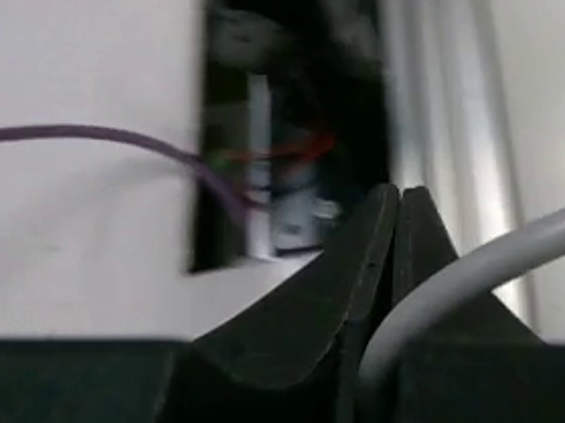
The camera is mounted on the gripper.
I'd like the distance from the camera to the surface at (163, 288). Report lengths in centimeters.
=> 42.6
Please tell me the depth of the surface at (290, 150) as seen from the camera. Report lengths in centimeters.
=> 42.8
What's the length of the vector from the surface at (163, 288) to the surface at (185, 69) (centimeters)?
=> 13.1
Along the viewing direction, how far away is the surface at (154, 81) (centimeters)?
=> 48.2
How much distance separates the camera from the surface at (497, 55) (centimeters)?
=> 41.3
